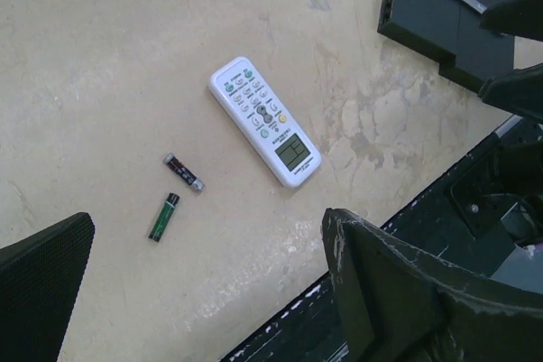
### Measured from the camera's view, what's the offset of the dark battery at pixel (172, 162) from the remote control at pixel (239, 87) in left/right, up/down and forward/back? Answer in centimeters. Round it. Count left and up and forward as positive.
6, -7, -2

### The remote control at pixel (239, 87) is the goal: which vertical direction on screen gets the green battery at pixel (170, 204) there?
up

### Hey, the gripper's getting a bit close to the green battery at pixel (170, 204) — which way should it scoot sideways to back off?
right

